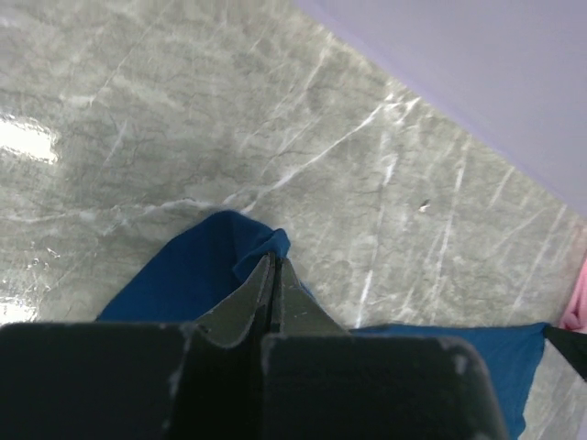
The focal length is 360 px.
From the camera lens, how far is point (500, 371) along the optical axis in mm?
482

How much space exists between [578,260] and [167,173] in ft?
2.015

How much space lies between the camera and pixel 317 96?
10.95 inches

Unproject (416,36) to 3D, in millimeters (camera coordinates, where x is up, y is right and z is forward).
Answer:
(136, 91, 259)

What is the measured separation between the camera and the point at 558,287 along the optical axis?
52.6 centimetres

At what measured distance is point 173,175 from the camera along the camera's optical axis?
23.5 centimetres

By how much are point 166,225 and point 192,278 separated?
0.135 ft

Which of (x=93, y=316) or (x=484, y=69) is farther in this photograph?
(x=484, y=69)

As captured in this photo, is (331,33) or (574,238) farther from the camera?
(574,238)

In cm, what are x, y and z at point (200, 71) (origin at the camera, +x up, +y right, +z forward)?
(9.8, -6.0, 23.3)

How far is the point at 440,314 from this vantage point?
1.308ft

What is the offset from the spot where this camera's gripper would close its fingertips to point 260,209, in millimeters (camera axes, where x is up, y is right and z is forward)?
(27, -18, 121)

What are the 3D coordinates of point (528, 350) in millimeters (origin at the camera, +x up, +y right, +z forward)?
(-184, 339, 508)

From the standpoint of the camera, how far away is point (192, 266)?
25.0 centimetres

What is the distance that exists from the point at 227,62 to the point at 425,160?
20.8 cm

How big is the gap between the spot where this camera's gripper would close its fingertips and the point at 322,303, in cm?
17.6

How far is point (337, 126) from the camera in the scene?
0.291 metres

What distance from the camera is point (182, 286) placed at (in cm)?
24.9

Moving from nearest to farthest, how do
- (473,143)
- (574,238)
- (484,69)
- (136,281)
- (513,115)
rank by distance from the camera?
(136,281)
(484,69)
(513,115)
(473,143)
(574,238)

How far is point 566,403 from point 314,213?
2.114 ft

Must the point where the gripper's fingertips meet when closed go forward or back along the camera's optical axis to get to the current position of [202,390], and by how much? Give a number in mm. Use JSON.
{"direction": "back", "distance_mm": 107}

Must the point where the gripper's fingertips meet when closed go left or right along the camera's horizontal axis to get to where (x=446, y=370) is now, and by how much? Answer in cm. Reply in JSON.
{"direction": "right", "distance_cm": 1.9}

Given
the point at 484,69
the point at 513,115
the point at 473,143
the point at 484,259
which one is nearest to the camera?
the point at 484,69

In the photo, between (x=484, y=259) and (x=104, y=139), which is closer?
(x=104, y=139)

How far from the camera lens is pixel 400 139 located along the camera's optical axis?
326mm

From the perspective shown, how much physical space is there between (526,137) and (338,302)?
25.1 centimetres

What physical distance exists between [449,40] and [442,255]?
8.48 inches
